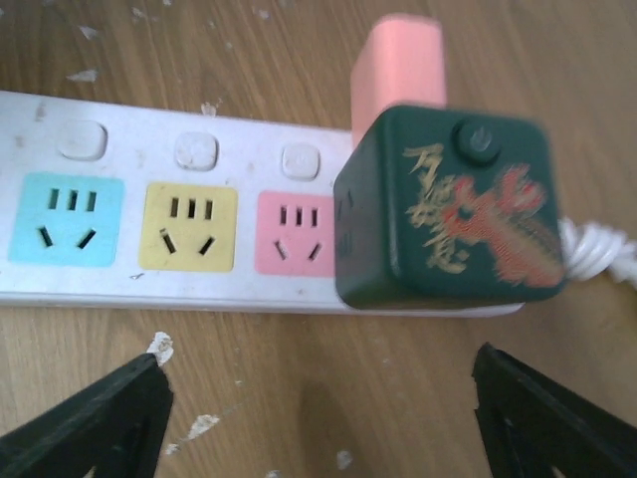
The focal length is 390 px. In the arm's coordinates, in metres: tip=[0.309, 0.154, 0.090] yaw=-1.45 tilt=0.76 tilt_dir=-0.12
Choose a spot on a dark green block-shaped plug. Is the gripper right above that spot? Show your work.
Dark green block-shaped plug: pixel (445, 203)
Going straight down, the gripper lands at: (281, 363)
Gap right in the image ≈ 0.031 m
Gap up in the image ≈ 0.043 m
Image right, in the arm's axes = (cos(yaw), sin(yaw)) = (cos(-1.45), sin(-1.45)) = (0.121, -0.993)
Image up, in the arm's axes = (-sin(yaw), cos(yaw)) = (0.993, 0.121)
Move = gap right × image right + gap up × image up = 0.031 × (0.121, -0.993) + 0.043 × (0.993, 0.121) = (0.046, -0.026) m
New position = tip + move = (0.309, 0.154) + (0.046, -0.026) = (0.355, 0.128) m
Length of the move = √(0.046² + (-0.026)²) = 0.053 m
Lined up (within 0.02 m)? 0.053 ≥ 0.02, so no
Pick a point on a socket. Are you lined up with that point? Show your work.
Socket: pixel (189, 229)
Going straight down, the gripper lands at: (281, 363)
Gap right in the image ≈ -0.039 m
Gap up in the image ≈ 0.049 m
Image right, in the arm's axes = (cos(yaw), sin(yaw)) = (cos(-1.45), sin(-1.45)) = (0.121, -0.993)
Image up, in the arm's axes = (-sin(yaw), cos(yaw)) = (0.993, 0.121)
Move = gap right × image right + gap up × image up = -0.039 × (0.121, -0.993) + 0.049 × (0.993, 0.121) = (0.044, 0.045) m
New position = tip + move = (0.309, 0.154) + (0.044, 0.045) = (0.353, 0.199) m
Length of the move = √(0.044² + 0.045²) = 0.063 m
Lined up (within 0.02 m)? 0.063 ≥ 0.02, so no
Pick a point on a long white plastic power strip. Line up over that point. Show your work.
Long white plastic power strip: pixel (43, 133)
Going straight down, the gripper lands at: (281, 363)
Gap right in the image ≈ -0.096 m
Gap up in the image ≈ 0.083 m
Image right, in the arm's axes = (cos(yaw), sin(yaw)) = (cos(-1.45), sin(-1.45)) = (0.121, -0.993)
Image up, in the arm's axes = (-sin(yaw), cos(yaw)) = (0.993, 0.121)
Move = gap right × image right + gap up × image up = -0.096 × (0.121, -0.993) + 0.083 × (0.993, 0.121) = (0.071, 0.105) m
New position = tip + move = (0.309, 0.154) + (0.071, 0.105) = (0.380, 0.259) m
Length of the move = √(0.071² + 0.105²) = 0.127 m
Lined up already (within 0.02 m)? 0.127 ≥ 0.02, so no
